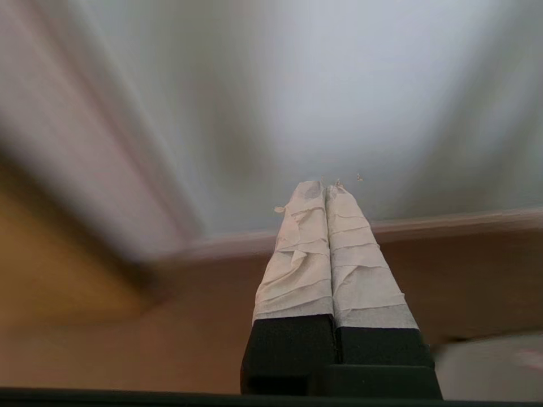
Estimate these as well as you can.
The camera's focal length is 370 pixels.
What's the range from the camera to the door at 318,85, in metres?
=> I'd estimate 0.486 m.
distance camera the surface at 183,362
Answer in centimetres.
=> Its depth is about 78.5 cm.
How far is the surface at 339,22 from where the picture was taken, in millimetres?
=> Maybe 412 mm.
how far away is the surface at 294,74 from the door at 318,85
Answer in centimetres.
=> Estimated: 3.8 cm.
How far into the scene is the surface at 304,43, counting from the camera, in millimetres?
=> The depth is 431 mm.
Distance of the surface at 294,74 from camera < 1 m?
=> yes
